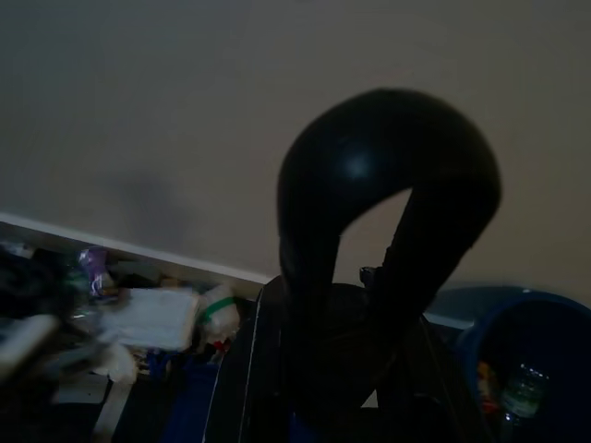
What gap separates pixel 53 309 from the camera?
0.608 m

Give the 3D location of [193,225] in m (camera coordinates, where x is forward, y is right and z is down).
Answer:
(0.554, -0.150, 0.013)

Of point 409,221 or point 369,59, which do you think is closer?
point 409,221

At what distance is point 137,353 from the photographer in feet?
1.999

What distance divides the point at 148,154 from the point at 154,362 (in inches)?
13.92

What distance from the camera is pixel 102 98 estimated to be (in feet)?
1.267

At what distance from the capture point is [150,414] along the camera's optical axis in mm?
580

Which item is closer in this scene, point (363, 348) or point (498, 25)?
point (363, 348)

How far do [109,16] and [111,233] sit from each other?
0.397m

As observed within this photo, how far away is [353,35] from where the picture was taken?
288 mm

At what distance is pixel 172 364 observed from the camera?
2.011 ft

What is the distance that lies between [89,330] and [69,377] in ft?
0.234

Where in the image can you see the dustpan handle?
(387,175)

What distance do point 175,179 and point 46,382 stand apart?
39.7 cm

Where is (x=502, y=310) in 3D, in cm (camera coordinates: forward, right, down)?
(50.4, 28.1, 12.6)

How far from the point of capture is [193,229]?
1.845ft

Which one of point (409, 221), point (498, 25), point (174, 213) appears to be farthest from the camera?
point (174, 213)

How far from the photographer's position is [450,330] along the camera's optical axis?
637 millimetres
